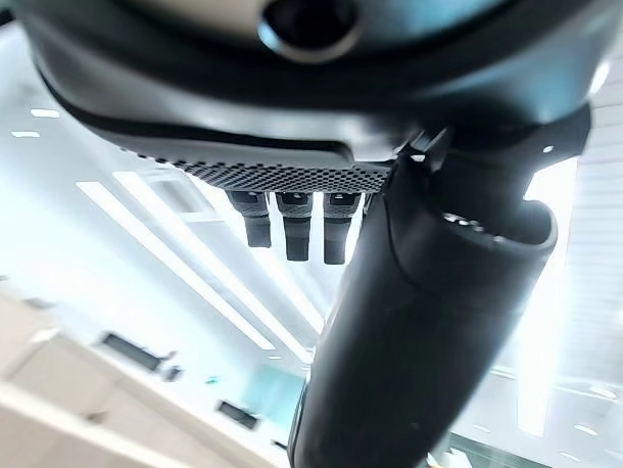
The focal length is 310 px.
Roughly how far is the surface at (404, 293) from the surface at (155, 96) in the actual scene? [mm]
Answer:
Best guess: 54 mm.
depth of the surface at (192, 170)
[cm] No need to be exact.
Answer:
Close to 8 cm.
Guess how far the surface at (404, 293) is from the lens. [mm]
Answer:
Estimated at 59 mm.
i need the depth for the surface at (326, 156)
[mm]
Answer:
About 65 mm.
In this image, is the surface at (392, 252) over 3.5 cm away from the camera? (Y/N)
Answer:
Y
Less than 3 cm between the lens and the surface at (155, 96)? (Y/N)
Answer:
N
